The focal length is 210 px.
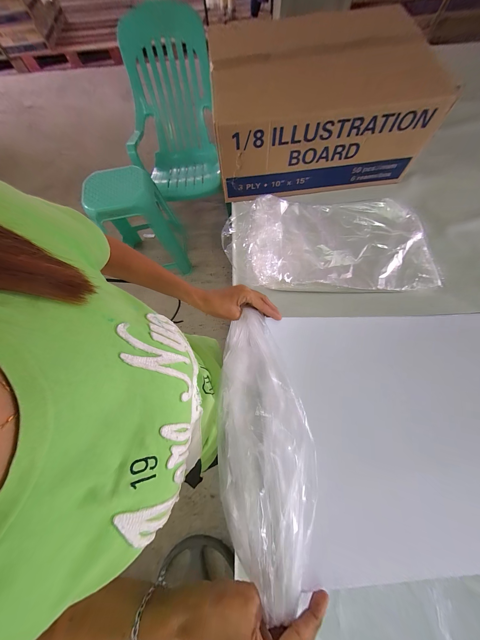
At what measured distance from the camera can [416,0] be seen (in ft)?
3.244

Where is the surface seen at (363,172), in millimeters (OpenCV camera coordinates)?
(359, -430, 619)

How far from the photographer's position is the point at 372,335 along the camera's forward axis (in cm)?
44.2

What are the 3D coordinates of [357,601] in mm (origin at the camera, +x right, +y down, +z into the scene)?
(203, 485, 367)

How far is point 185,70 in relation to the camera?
1.628 m

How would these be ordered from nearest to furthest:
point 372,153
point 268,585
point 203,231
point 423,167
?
point 268,585 < point 372,153 < point 423,167 < point 203,231

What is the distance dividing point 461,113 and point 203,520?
2108 mm

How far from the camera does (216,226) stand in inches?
72.67

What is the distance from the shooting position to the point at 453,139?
2.322 feet

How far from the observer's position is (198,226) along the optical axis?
6.187 ft

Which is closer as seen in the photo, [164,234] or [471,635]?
[471,635]

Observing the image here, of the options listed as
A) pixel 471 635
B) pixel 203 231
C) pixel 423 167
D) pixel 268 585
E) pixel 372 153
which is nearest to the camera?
pixel 268 585

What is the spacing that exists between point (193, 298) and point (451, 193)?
2.836ft

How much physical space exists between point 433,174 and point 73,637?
3.893 feet

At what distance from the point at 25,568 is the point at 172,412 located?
0.126m

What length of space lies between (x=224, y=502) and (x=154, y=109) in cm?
232.9

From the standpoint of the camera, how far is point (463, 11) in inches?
40.20

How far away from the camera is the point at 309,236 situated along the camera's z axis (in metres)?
0.584

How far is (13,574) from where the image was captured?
0.118m

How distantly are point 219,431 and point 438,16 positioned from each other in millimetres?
2079

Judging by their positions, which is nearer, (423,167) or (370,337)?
(370,337)

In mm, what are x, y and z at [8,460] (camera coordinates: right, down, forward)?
(-130, 79, 119)

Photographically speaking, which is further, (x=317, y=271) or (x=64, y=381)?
(x=317, y=271)
